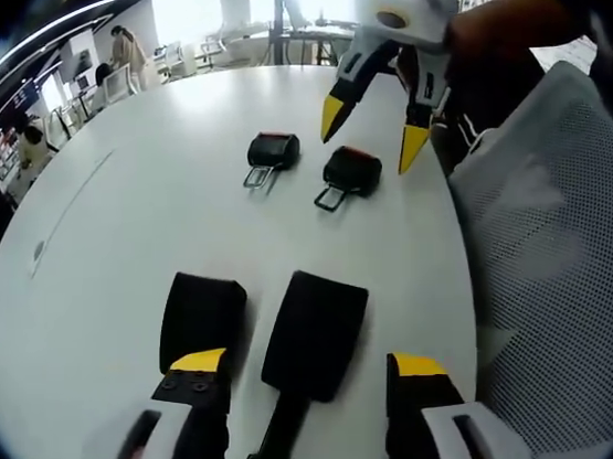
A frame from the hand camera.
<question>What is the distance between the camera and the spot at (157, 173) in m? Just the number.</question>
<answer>0.242</answer>
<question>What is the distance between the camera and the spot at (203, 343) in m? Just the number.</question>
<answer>0.111</answer>
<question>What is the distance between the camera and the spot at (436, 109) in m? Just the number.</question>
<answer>0.165</answer>
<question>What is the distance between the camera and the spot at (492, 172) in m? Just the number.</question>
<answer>0.182</answer>
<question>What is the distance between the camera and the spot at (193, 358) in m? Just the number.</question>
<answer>0.083</answer>
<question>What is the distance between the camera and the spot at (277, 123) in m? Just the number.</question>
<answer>0.296</answer>
